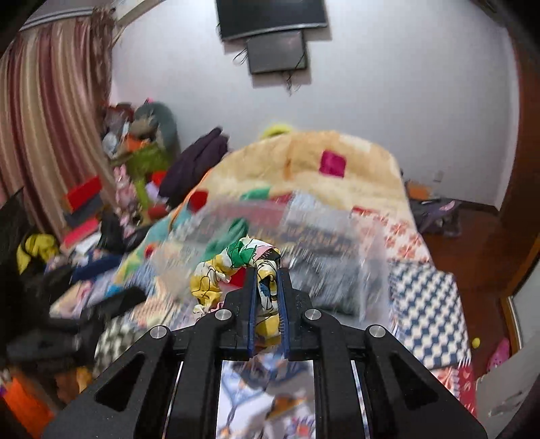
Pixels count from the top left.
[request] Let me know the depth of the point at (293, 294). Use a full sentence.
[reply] The range from the camera to the point at (293, 294) is 0.082 m.
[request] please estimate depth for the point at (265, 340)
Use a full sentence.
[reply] From where the picture was taken, the point at (265, 340) is about 0.102 m away.
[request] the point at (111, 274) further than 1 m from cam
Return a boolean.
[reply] False
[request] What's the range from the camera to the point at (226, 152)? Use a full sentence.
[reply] Looking through the camera, the point at (226, 152) is about 0.937 m away.
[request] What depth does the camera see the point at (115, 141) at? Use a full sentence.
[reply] Looking through the camera, the point at (115, 141) is about 1.441 m away.
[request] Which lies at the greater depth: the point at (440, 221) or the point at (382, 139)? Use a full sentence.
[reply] Of the point at (440, 221) and the point at (382, 139), the more distant from the viewpoint is the point at (382, 139).
